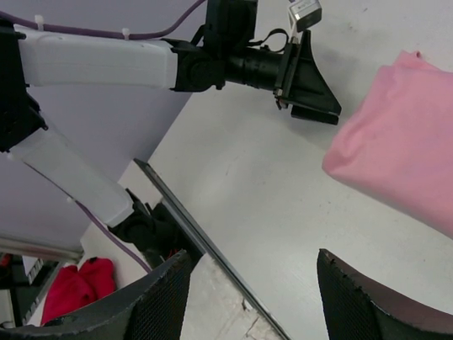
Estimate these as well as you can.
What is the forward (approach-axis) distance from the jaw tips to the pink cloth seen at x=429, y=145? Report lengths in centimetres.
roughly 24 centimeters

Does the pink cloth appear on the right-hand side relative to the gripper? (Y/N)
Y

